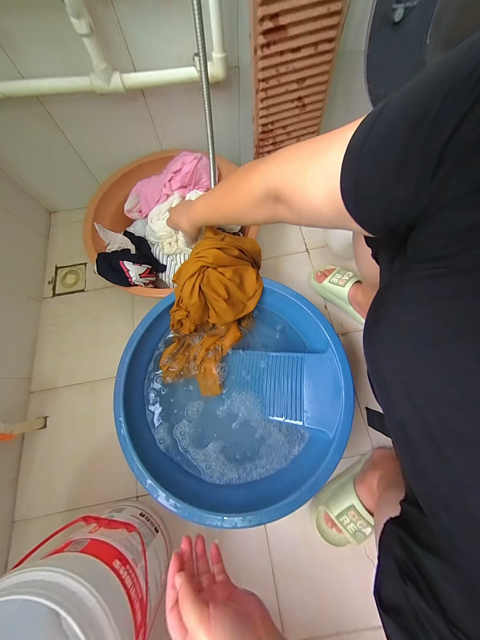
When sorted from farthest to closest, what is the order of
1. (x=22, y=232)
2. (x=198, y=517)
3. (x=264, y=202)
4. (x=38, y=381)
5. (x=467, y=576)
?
(x=22, y=232)
(x=38, y=381)
(x=198, y=517)
(x=264, y=202)
(x=467, y=576)

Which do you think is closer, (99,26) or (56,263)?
(99,26)

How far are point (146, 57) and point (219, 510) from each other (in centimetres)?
99.4

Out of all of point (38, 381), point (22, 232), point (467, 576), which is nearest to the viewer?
point (467, 576)

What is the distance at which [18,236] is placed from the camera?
675 mm

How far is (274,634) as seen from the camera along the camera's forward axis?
0.199 m

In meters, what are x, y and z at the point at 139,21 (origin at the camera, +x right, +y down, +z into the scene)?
(-0.211, -0.629, 0.430)

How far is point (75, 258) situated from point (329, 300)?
2.927ft

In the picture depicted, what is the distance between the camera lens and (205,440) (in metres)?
0.452

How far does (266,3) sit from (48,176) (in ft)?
2.469

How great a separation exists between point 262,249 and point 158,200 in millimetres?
346

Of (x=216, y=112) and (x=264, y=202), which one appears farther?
(x=216, y=112)

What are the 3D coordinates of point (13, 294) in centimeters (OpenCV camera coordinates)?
(-70.7, -7.9, 63.7)

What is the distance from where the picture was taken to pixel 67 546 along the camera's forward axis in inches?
13.92

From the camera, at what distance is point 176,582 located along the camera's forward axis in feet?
0.737

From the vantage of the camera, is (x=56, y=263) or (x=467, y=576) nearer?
(x=467, y=576)

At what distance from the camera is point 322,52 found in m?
0.454

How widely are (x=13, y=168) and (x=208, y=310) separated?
79.3 cm

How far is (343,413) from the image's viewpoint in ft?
1.366

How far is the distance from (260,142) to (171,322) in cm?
54.8

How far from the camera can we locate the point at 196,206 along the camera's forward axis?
38.8cm

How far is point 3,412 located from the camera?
1.953 feet

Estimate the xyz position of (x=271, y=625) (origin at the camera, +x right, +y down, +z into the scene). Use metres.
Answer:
(0.032, 0.307, 0.205)
